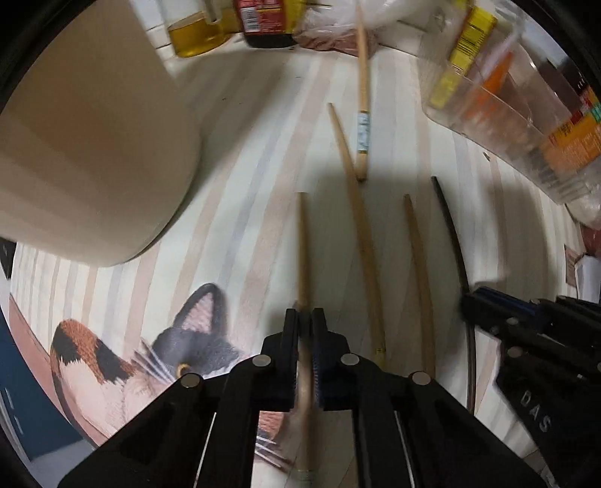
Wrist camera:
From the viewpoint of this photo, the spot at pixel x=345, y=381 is 7.2 cm away.
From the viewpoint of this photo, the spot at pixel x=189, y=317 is 12.8 cm away.
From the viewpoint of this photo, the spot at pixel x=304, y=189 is 14.4 cm away.
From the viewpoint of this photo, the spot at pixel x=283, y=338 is 9.4 cm away.
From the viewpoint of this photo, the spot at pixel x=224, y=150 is 15.2 cm away.
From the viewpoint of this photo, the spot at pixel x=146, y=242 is 12.9 cm away.
